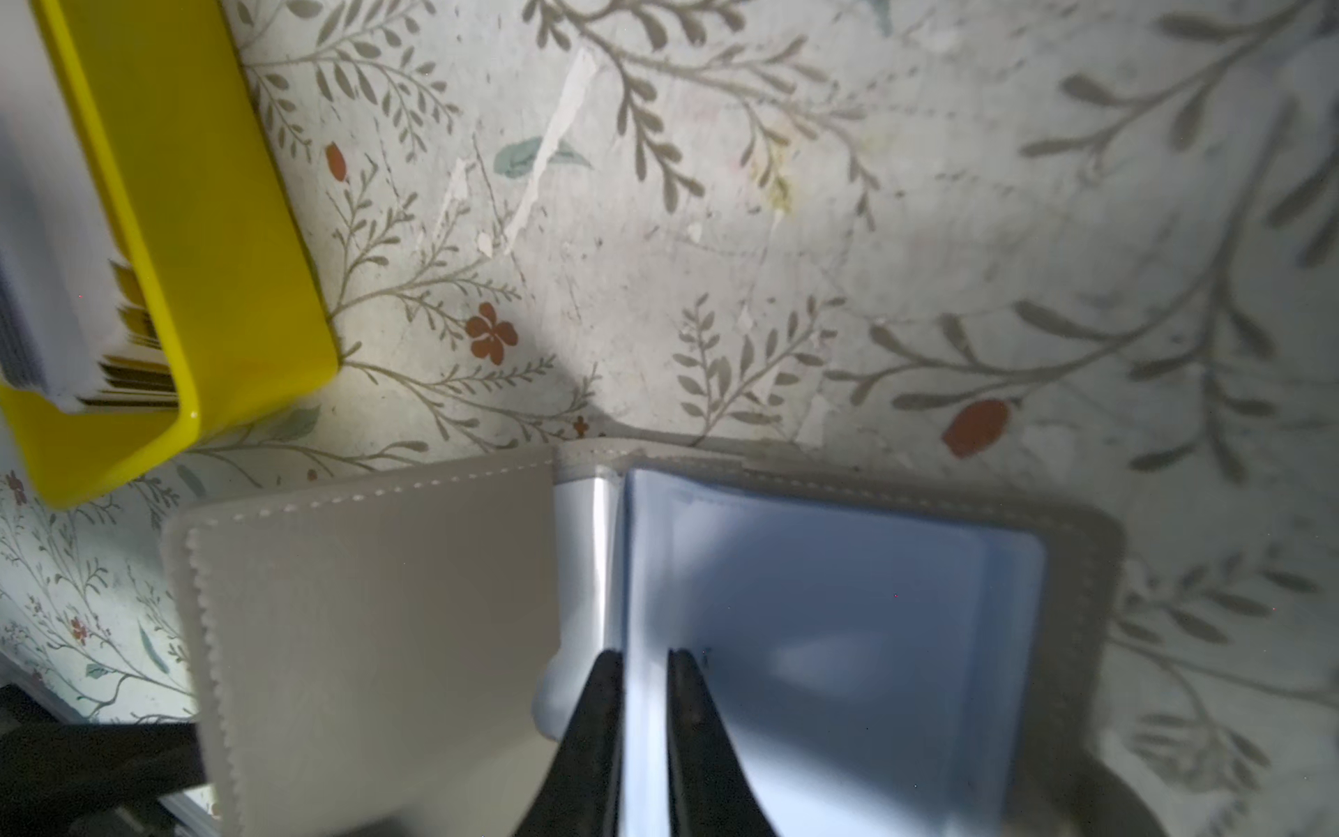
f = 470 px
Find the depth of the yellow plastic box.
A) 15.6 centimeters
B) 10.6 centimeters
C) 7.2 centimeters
B) 10.6 centimeters
